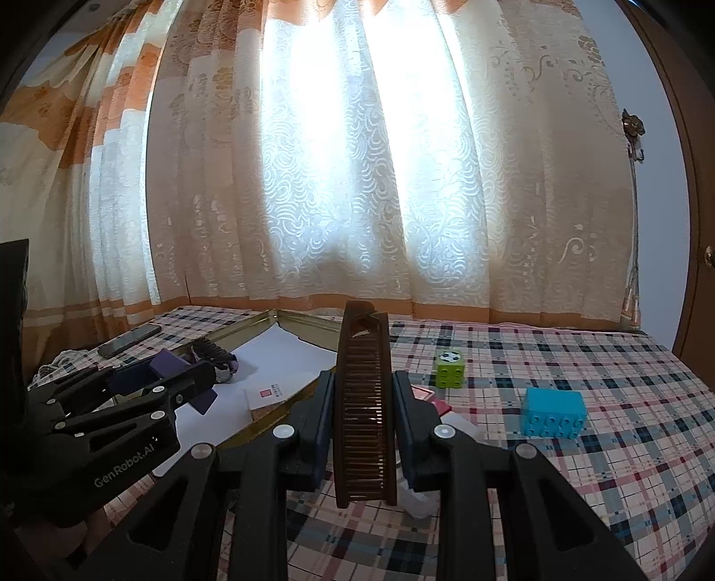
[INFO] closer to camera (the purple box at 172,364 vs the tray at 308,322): The purple box.
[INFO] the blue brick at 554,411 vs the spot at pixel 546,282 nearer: The blue brick at 554,411.
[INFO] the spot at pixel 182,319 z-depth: 55.9 centimeters.
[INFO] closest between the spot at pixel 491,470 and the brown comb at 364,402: The spot at pixel 491,470.
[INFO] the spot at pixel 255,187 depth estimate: 48.3 centimeters.
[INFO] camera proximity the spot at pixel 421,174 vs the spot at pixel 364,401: The spot at pixel 364,401.
